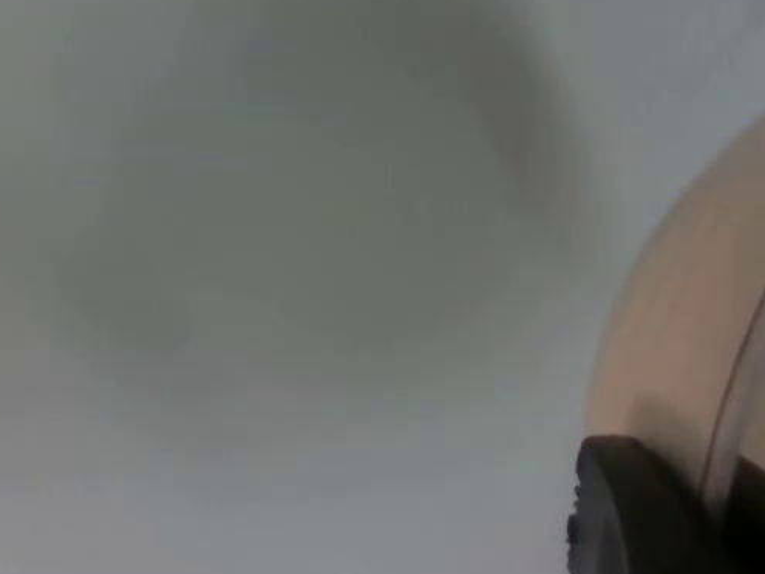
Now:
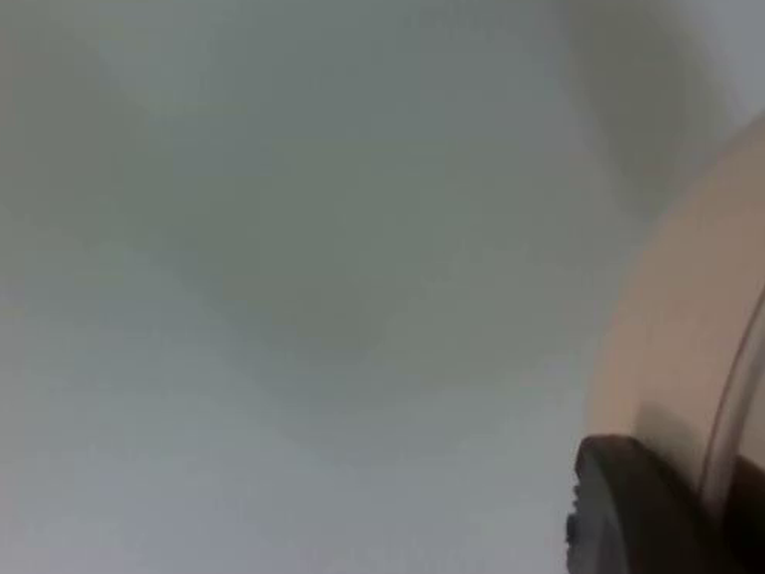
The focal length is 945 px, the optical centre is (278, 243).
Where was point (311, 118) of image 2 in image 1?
[44, 199]
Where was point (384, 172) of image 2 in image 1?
[127, 255]
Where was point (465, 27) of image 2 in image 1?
[206, 102]
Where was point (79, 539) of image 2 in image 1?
out of view
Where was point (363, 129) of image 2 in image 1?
[103, 209]
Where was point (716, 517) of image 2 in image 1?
on the gripper
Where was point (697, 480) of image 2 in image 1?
on the gripper
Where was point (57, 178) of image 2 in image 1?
out of view
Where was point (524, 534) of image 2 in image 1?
out of view
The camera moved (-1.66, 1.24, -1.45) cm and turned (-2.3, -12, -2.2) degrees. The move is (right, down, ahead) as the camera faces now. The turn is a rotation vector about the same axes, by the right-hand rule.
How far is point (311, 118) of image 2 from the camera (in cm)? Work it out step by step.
Same point in image 1: (44, 199)
Lens distortion: small
Without the rotation = (44, 199) rotated by (2.3, 12, 2.2) degrees = (249, 158)
Parallax in x = 249 - 311 = -62 px
Pixels from centre = 249 - 278 = -29 px
Depth = (focal length × move right - pixels from centre × move ahead) / parallax = (945 × (-1.66) - (-29) × (-1.45)) / (-62) = (-1568.7 - 42.05) / (-62) = -1610.75 / (-62) = 26.0 cm
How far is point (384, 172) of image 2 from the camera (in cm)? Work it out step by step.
Same point in image 1: (127, 255)
Lens distortion: small
Without the rotation = (127, 255) rotated by (2.3, 12, 2.2) degrees = (327, 215)
Parallax in x = 327 - 384 = -57 px
Pixels from centre = 327 - 278 = 49 px
Depth = (focal length × move right - pixels from centre × move ahead) / parallax = (945 × (-1.66) - 49 × (-1.45)) / (-57) = (-1568.7 - (-71.05)) / (-57) = -1497.65 / (-57) = 26.3 cm
